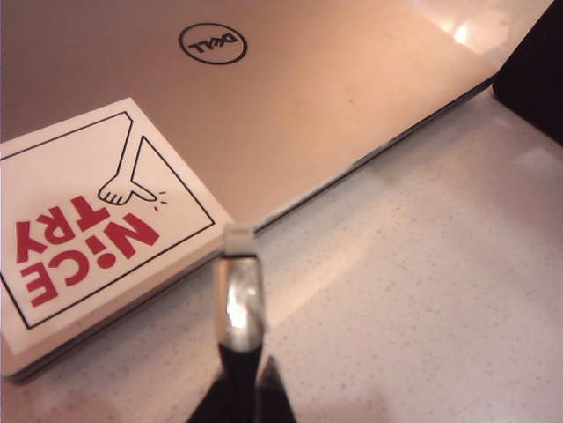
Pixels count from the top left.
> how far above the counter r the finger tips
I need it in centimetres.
7.1
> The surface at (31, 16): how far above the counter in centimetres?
2.1
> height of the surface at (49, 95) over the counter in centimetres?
2.1
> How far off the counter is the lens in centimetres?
17.1
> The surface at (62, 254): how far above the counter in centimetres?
2.2
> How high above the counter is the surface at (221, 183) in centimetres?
2.2
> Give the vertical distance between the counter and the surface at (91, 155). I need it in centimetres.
2.1
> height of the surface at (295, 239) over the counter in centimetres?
0.0
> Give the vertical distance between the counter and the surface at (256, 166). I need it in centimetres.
2.1
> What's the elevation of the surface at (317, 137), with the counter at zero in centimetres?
2.1
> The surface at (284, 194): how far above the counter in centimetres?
2.1
